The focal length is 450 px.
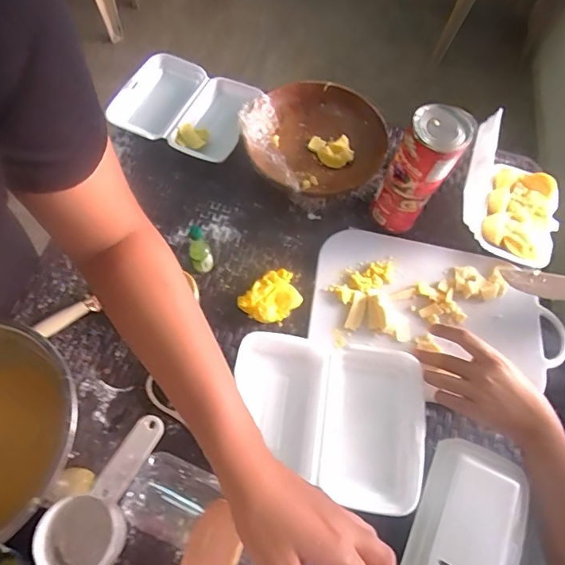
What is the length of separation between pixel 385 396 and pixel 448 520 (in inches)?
5.65

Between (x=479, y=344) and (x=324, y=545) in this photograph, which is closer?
(x=324, y=545)

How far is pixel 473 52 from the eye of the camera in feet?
5.540

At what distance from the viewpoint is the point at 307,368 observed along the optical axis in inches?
22.84

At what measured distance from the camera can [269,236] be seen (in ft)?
2.258

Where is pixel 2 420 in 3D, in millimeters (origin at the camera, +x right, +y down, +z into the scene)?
(-326, 161, 525)

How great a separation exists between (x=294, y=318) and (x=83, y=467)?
32.0 centimetres

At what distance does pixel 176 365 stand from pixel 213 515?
0.664 feet

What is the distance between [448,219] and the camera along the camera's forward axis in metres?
0.682

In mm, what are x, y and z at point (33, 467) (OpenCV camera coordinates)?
(-288, 214, 524)

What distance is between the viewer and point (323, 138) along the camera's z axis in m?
0.746

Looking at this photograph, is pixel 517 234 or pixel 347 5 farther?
pixel 347 5

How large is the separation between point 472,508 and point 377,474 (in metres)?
0.105

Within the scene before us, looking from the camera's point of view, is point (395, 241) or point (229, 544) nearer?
point (229, 544)

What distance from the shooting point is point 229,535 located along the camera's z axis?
0.452 metres

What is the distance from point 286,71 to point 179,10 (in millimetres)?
491

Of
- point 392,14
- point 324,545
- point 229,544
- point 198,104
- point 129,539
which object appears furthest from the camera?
point 392,14

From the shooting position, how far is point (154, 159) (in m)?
0.706

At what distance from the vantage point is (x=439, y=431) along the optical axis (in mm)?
582

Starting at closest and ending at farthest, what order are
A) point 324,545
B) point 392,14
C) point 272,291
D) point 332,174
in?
point 324,545 → point 272,291 → point 332,174 → point 392,14

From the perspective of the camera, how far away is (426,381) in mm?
563

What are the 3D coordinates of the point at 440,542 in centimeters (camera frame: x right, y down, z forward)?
(16.9, 27.7, 48.9)

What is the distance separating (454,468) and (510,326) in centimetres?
22.3
